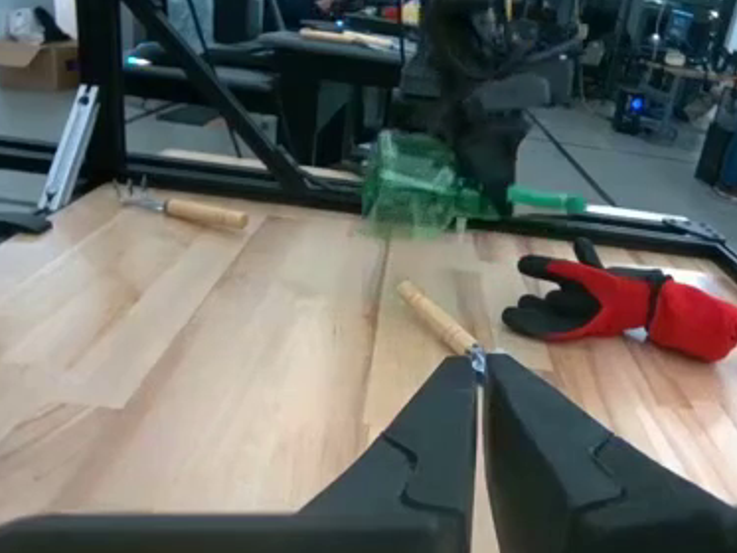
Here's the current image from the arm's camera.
Input: Which one's nearer, point [680, 12] or point [544, 392]?
[A] point [680, 12] [B] point [544, 392]
Output: B
Input: Figure out whether point [508, 58] or point [649, 149] is nearer the camera.
[A] point [649, 149] [B] point [508, 58]
Output: B
Input: Estimate depth: point [24, 338].
[A] 77.3 centimeters [B] 44.5 centimeters
Output: B
Input: Give the 3D distance separating point [649, 149] and point [508, 58].
[A] 206.6 centimeters [B] 359.4 centimeters [C] 1086.8 centimeters [D] 624.9 centimeters
Output: D
Input: Less than 20 centimeters from the camera: is that where point [267, 364] is?
[A] No [B] Yes
Output: A
Input: Could you estimate how far point [684, 326] is from the camera?
[A] 48.7 centimeters [B] 79.7 centimeters
Output: A
Input: How far off is point [267, 364] from point [684, 326]?
[A] 48.2 centimeters [B] 107.5 centimeters [C] 32.2 centimeters [D] 72.0 centimeters
Output: C
